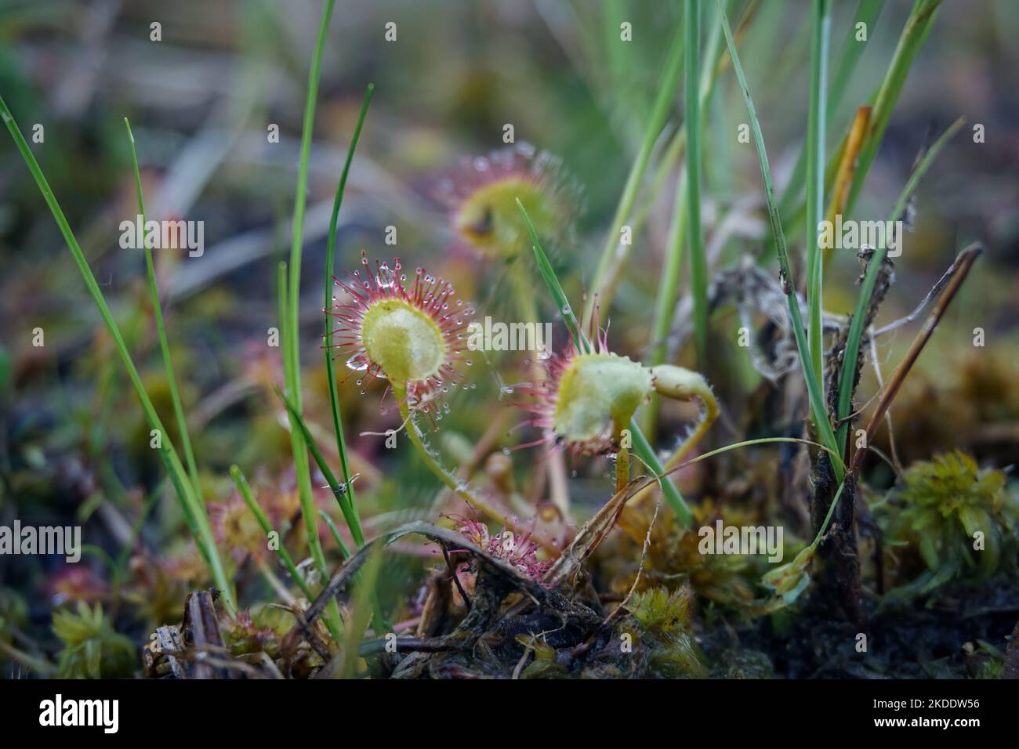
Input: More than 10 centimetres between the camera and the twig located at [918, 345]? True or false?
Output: false
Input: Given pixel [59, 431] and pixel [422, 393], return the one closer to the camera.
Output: pixel [422, 393]
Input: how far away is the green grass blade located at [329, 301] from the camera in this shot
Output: about 8.5 centimetres
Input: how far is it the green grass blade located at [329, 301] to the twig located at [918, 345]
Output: about 4.9 centimetres
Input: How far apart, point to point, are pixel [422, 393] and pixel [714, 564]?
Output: about 3.1 centimetres
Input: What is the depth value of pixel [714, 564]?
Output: about 9.3 centimetres
